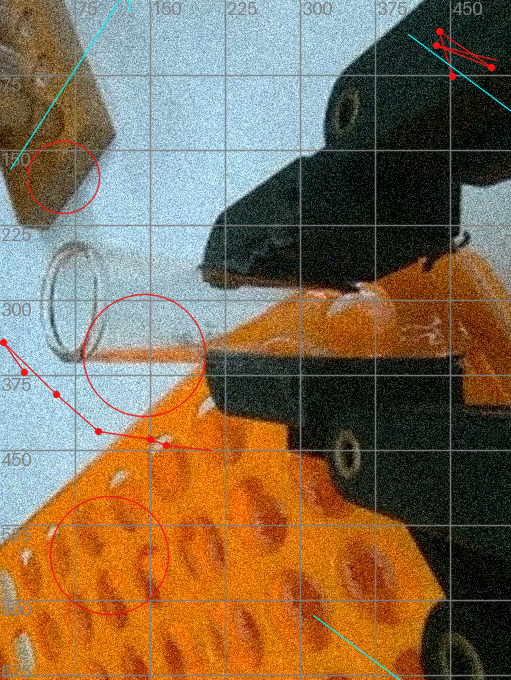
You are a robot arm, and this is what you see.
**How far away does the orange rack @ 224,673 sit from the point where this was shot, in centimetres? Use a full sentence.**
From where the picture was taken, the orange rack @ 224,673 is about 14.0 cm away.

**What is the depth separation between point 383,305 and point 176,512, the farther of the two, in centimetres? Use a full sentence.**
From the camera, point 176,512 is more distant than point 383,305 by 6.0 cm.

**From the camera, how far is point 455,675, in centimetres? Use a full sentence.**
From where the picture was taken, point 455,675 is about 5.8 cm away.

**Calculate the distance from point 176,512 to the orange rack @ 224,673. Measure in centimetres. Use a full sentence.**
Between point 176,512 and the orange rack @ 224,673, the distance is 4.1 cm.

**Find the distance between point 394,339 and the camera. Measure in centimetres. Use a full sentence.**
Relative to the camera, point 394,339 sits at a depth of 9.2 cm.

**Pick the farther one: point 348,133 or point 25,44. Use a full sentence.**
Between point 348,133 and point 25,44, the object deeper in the scene is point 25,44.

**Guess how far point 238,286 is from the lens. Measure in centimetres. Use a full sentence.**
Seen from the camera, point 238,286 lies at a depth of 7.9 cm.

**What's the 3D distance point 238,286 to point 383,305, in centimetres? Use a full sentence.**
The direct distance between point 238,286 and point 383,305 works out to 2.6 cm.

